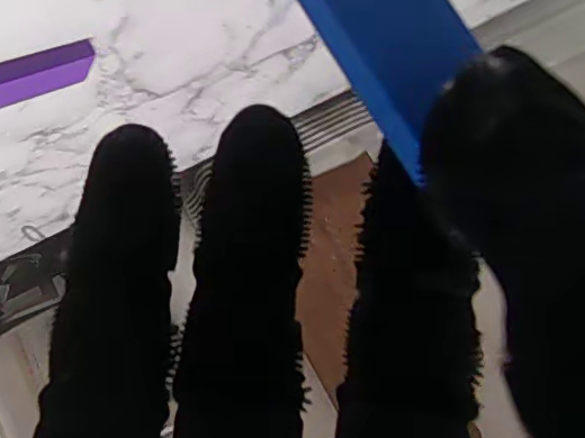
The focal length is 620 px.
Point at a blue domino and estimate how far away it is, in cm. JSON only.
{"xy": [379, 27], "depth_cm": 8.9}
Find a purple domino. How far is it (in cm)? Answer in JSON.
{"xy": [33, 76], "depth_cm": 20.6}
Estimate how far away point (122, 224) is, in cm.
10.2
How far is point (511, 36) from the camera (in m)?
0.713
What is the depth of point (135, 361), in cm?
9.7
